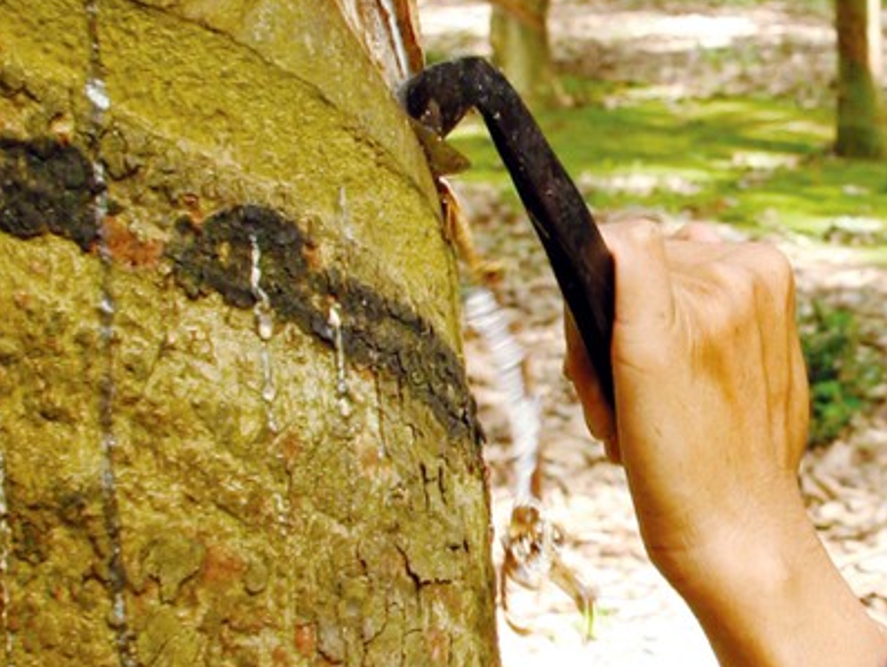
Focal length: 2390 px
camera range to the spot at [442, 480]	97.9 cm
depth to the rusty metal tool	97.4 cm
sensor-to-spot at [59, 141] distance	90.8 cm
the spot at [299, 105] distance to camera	94.4 cm
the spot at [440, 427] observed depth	98.3 cm
